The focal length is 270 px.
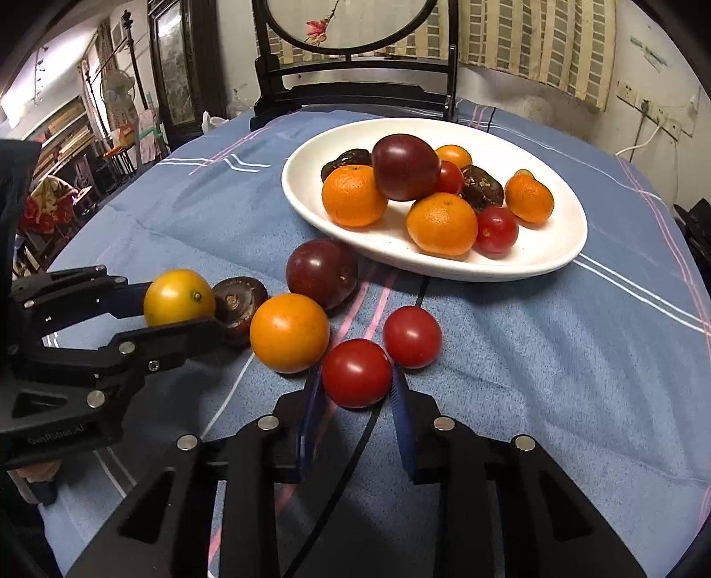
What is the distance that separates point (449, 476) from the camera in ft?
0.183

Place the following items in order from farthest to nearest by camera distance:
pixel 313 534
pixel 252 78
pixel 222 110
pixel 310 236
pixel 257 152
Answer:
1. pixel 222 110
2. pixel 252 78
3. pixel 257 152
4. pixel 310 236
5. pixel 313 534

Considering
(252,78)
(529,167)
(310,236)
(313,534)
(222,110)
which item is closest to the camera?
(313,534)

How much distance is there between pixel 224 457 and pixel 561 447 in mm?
143

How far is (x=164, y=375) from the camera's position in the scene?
12.9 centimetres

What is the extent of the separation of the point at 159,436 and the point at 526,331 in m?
0.212

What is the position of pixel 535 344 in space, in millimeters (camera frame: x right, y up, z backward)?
(99, -23, -127)

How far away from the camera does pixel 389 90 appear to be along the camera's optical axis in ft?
1.105

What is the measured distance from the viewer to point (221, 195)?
23.7 cm

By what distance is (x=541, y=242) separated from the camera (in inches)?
6.57

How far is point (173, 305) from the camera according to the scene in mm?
99

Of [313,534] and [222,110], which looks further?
[222,110]

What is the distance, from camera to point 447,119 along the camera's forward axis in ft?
0.986

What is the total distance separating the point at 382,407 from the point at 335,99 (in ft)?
1.572

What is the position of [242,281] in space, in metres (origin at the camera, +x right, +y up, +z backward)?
(-0.065, 0.012, -0.144)

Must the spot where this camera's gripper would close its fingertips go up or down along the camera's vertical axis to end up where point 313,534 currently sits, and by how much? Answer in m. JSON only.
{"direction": "down", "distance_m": 0.060}

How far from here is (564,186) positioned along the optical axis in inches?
7.06

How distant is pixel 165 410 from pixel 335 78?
1299 millimetres

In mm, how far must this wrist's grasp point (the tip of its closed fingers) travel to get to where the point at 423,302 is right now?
54

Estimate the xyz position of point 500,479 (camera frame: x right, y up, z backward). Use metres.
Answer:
(0.043, -0.053, -0.061)

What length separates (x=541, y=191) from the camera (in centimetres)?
15.9

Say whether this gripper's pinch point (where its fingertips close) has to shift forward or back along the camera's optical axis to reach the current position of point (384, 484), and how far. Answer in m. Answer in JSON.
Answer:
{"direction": "back", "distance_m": 0.033}

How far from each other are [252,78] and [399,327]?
5.267 ft

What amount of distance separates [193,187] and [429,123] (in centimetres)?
28.8

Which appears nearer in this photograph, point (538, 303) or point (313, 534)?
point (313, 534)

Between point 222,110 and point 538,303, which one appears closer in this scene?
point 538,303

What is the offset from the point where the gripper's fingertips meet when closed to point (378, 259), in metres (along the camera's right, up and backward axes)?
(0.010, 0.059, -0.012)
